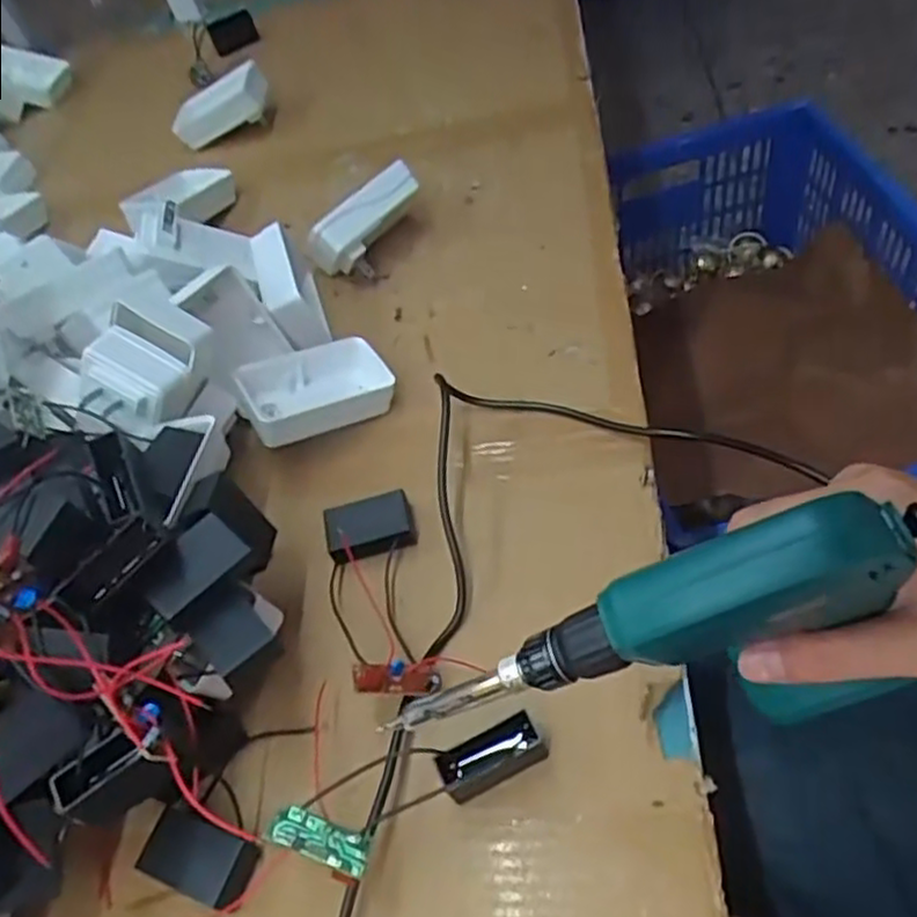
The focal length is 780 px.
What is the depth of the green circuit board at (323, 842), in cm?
32.5
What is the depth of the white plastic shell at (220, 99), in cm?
71.3
